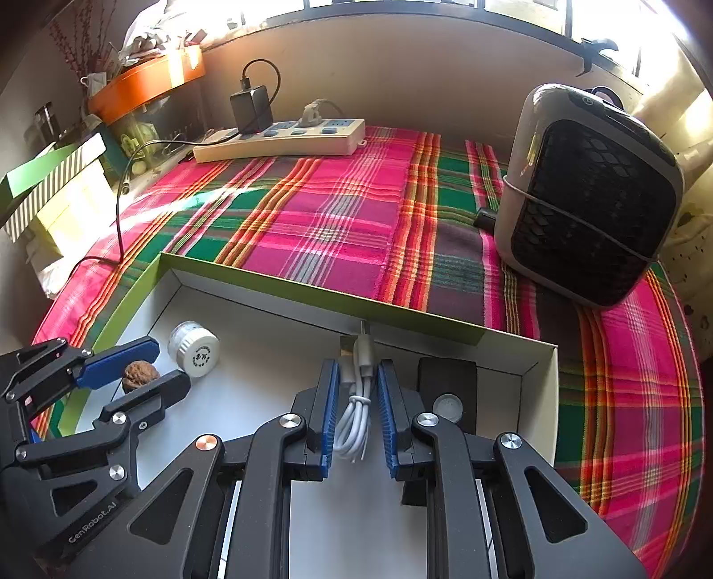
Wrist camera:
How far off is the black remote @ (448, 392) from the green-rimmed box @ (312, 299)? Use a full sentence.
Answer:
In the real scene, the green-rimmed box @ (312, 299) and the black remote @ (448, 392) are separated by 7.6 centimetres, point to point.
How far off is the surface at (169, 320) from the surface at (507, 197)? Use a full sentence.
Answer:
In the real scene, the surface at (507, 197) and the surface at (169, 320) are separated by 23.7 centimetres, point to point.
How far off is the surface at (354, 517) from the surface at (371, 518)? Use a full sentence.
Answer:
In the real scene, the surface at (371, 518) and the surface at (354, 517) are separated by 0.7 centimetres, point to point.
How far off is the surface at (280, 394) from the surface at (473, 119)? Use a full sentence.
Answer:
In the real scene, the surface at (473, 119) and the surface at (280, 394) are separated by 43.6 centimetres, point to point.
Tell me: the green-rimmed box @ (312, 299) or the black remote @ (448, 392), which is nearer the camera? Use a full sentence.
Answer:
Looking at the green-rimmed box @ (312, 299) and the black remote @ (448, 392), the camera sits closer to the black remote.
